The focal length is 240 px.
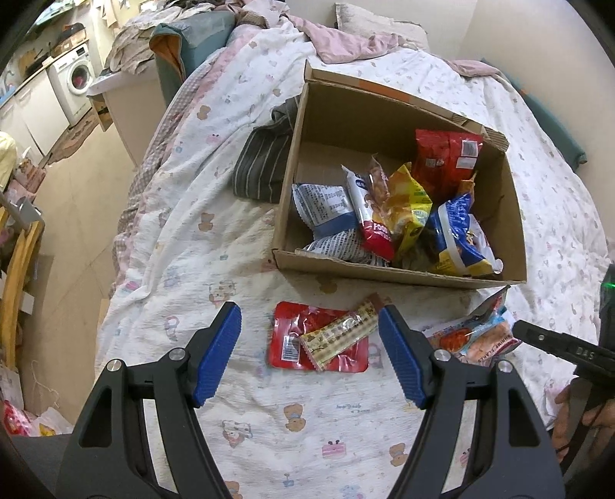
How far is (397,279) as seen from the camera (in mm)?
210

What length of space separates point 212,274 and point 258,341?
0.084 meters

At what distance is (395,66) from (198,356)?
2.880 feet

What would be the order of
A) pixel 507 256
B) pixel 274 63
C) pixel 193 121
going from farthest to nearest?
pixel 274 63, pixel 193 121, pixel 507 256

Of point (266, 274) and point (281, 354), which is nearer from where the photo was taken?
point (281, 354)

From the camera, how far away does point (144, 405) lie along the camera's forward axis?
0.493 feet

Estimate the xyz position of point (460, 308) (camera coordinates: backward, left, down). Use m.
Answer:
(-0.245, -0.188, 0.078)

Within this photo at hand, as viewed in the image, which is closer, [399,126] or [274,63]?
[399,126]

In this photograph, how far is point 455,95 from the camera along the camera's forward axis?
0.556 meters

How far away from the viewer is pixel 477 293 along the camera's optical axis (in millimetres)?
258

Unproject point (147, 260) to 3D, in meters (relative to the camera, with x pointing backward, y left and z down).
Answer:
(-0.245, 0.201, 0.018)

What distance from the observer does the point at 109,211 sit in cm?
81.2

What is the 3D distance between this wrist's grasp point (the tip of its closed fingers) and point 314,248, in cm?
9.3

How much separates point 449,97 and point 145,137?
1014 mm

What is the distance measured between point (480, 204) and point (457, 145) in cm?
11.5

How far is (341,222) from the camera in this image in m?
0.222

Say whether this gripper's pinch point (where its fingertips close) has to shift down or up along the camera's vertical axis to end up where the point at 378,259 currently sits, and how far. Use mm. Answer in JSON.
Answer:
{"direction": "up", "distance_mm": 22}

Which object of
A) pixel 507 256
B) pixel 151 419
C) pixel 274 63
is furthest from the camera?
pixel 274 63

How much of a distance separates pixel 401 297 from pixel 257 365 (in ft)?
0.544

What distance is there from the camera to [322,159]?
0.966ft

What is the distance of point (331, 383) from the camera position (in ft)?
0.634

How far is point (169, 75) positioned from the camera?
0.997 ft

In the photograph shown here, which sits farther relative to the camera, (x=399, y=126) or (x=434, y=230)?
(x=399, y=126)

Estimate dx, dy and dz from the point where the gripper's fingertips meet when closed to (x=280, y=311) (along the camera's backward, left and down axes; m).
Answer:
(-0.083, 0.027, 0.026)

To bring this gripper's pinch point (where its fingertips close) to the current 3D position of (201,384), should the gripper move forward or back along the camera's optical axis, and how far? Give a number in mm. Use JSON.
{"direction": "back", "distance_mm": 68}

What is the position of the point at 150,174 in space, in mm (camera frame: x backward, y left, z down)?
(-318, 265, -120)
